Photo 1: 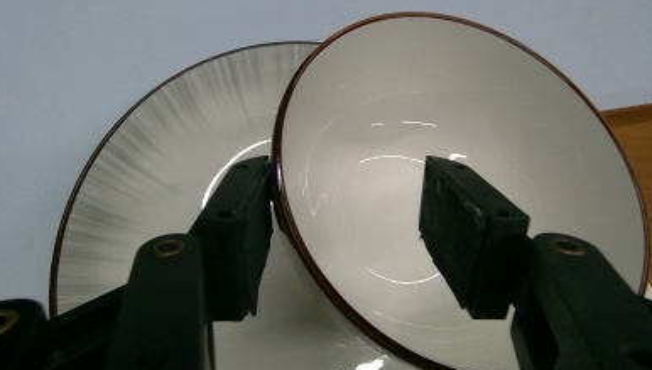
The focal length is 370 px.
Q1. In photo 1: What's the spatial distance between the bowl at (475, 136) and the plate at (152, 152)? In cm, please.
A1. 13 centimetres

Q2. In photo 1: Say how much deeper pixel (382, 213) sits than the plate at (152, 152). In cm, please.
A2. 2 centimetres

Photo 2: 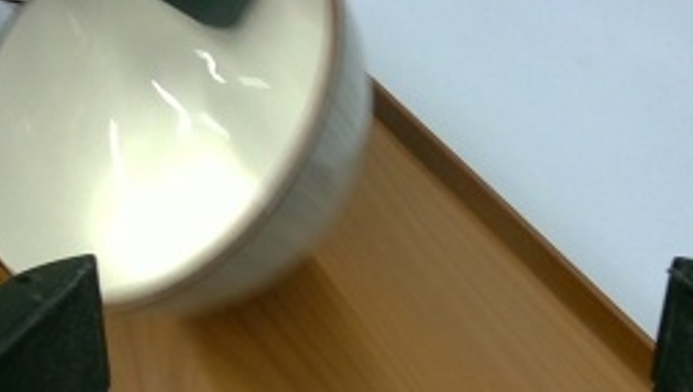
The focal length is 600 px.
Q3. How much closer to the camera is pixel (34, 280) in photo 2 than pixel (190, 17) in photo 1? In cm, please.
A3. 12 centimetres

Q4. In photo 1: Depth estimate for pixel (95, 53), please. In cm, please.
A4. 18 centimetres

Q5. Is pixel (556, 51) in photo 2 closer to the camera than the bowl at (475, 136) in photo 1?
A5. No

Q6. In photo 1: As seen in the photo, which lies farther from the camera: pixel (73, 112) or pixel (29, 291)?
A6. Pixel (73, 112)

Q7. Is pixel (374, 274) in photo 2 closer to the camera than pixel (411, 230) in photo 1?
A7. No

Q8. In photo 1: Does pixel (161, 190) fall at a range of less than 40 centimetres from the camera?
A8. Yes

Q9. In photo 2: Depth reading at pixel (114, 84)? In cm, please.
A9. 20 centimetres

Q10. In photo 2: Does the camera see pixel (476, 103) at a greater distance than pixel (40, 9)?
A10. Yes

